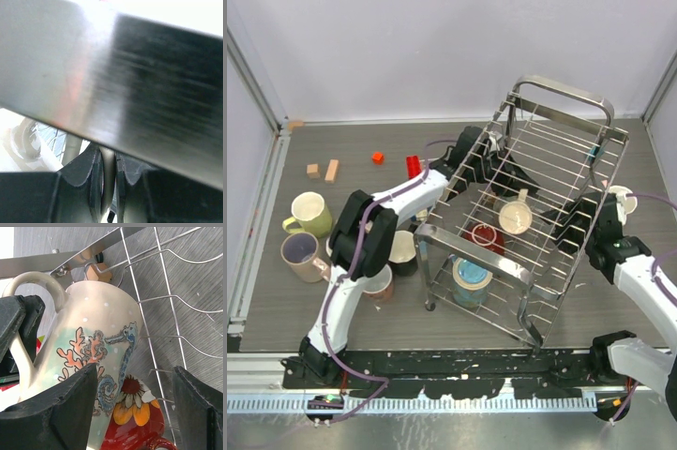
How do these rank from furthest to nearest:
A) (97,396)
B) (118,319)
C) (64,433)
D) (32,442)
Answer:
1. (118,319)
2. (97,396)
3. (64,433)
4. (32,442)

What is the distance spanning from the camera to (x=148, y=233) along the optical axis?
0.240 m

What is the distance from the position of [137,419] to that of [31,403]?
16.9 centimetres

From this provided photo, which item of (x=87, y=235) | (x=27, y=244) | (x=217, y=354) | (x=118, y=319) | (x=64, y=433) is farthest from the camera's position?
(x=27, y=244)

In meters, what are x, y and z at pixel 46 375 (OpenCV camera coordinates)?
(-0.049, 0.028, 0.171)

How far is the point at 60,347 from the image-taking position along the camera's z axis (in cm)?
17.6

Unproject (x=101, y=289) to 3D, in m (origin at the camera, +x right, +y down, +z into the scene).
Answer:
(-0.008, -0.044, 0.195)

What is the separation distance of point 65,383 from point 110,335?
0.082m

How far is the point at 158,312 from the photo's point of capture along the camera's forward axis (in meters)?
0.266

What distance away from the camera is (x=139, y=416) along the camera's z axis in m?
0.232

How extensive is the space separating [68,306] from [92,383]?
8.1 cm

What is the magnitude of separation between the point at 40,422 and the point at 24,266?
232 millimetres

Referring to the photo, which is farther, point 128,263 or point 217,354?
point 128,263

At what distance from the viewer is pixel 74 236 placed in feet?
1.159

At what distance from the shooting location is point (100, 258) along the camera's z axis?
12.20 inches

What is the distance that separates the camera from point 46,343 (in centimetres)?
18.4

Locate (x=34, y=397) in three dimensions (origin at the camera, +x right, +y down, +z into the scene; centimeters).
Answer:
(-3.2, 2.5, 9.5)

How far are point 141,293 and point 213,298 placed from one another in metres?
0.100

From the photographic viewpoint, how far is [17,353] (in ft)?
0.572

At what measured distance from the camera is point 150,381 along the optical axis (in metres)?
0.323

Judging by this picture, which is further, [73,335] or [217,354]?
[217,354]

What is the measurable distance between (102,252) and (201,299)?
0.545ft

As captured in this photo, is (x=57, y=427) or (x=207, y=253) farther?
(x=207, y=253)
